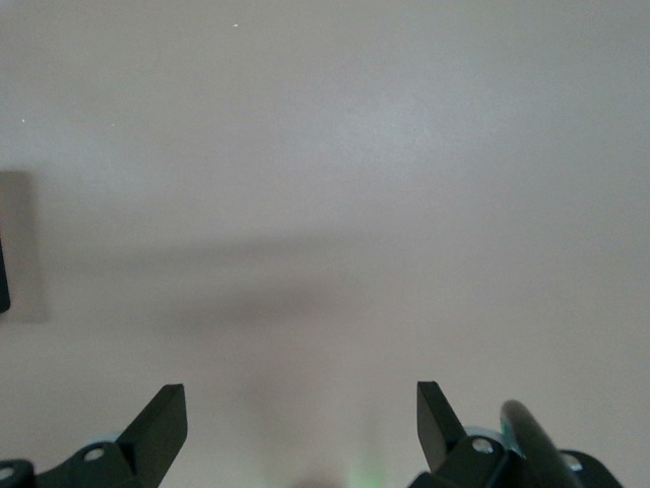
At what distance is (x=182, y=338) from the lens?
0.665 m

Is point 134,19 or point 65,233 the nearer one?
point 134,19

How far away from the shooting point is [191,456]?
705 millimetres

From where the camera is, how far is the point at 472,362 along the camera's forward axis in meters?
0.656

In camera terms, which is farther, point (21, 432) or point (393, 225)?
point (21, 432)

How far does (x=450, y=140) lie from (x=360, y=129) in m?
0.138

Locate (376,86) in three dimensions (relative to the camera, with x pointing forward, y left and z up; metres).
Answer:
(0.585, -0.073, 0.237)

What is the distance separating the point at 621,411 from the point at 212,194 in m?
0.772

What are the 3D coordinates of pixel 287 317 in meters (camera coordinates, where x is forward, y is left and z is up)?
(0.652, 0.066, -0.119)

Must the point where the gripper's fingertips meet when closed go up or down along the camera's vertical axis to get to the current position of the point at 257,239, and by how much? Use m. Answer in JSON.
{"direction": "up", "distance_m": 0.070}

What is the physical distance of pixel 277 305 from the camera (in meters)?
0.649

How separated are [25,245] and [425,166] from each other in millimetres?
661

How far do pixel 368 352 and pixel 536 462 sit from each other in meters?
0.568

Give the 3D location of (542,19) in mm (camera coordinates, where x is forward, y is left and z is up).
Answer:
(561, -310, 325)

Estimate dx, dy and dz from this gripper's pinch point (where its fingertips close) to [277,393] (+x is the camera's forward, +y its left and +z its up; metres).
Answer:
(0.514, 0.075, -0.197)

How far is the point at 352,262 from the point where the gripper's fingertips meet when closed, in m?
0.473

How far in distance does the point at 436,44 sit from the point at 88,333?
730 millimetres

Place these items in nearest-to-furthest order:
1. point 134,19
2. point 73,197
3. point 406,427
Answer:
point 134,19
point 73,197
point 406,427

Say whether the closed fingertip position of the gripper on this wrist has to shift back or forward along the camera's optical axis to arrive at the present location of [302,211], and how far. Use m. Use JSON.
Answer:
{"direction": "forward", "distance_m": 0.457}

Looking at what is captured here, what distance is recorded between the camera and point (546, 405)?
665 millimetres

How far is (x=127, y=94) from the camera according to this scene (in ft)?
1.959

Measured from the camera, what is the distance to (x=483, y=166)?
600mm

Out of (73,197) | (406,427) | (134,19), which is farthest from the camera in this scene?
(406,427)

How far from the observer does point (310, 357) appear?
66.3 centimetres

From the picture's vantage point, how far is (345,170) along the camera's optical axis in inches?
23.91

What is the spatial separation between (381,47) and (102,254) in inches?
21.63

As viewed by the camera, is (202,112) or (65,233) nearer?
(202,112)
